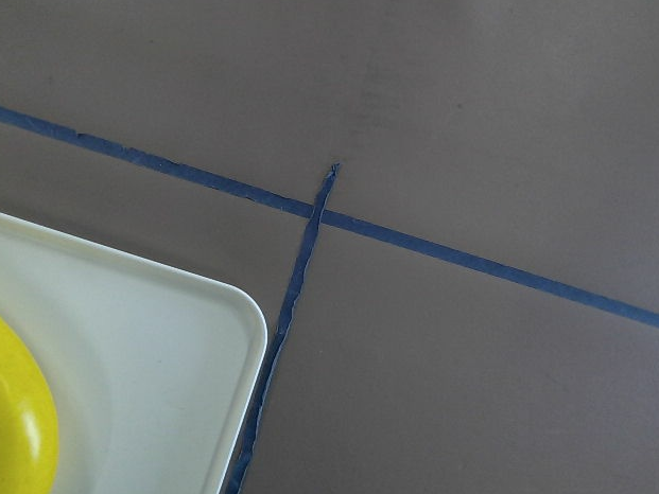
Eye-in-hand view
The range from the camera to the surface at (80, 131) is 329 mm.
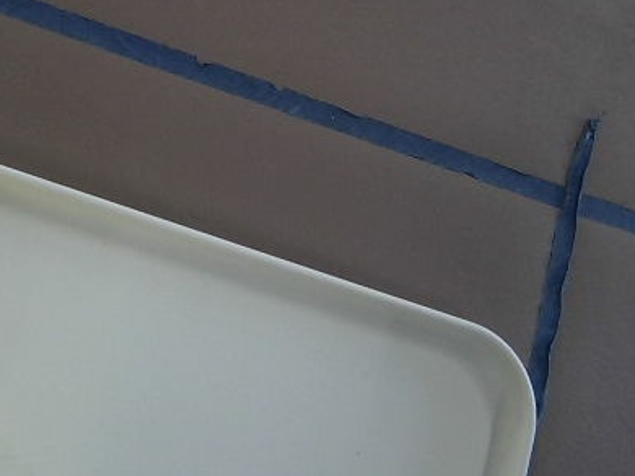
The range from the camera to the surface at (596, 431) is 326 mm.
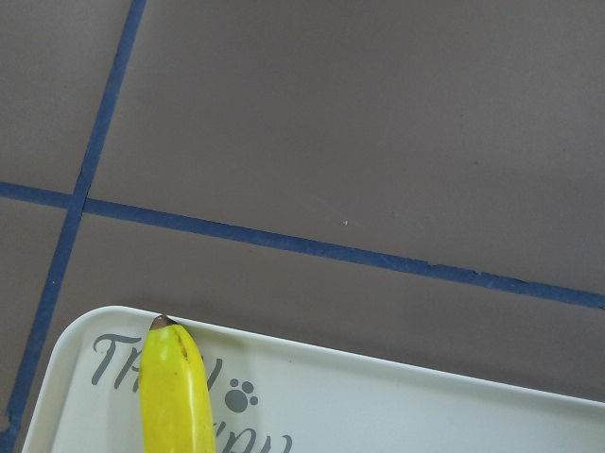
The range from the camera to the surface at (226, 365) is 270 mm.
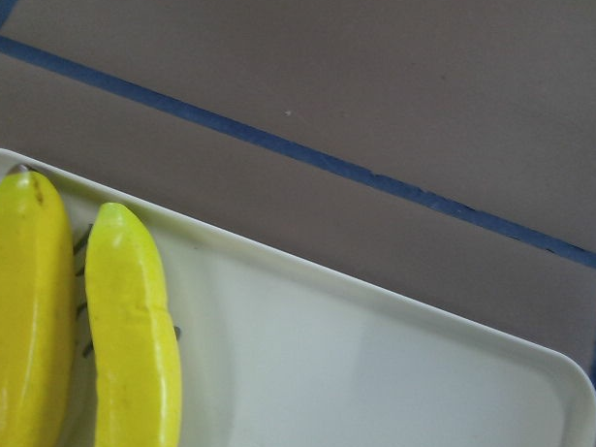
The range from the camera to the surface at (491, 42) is 299 mm.
